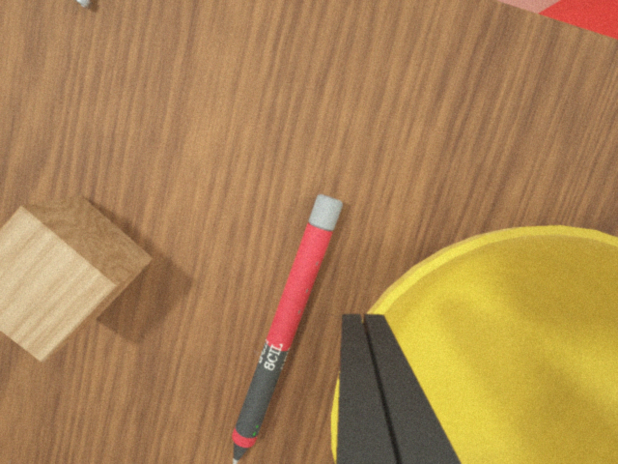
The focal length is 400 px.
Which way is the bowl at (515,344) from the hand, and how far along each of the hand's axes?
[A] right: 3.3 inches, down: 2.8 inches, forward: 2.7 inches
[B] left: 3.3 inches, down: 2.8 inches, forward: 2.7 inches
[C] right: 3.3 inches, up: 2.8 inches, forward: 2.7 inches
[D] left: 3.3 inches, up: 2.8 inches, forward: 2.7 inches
[A]
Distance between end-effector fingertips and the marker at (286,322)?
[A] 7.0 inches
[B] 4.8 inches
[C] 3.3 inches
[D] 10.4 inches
[C]
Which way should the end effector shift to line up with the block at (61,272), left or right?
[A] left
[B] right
[A]
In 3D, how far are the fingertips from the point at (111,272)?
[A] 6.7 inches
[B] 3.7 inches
[B]
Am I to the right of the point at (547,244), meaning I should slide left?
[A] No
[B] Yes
[A]
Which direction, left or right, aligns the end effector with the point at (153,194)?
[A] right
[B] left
[B]
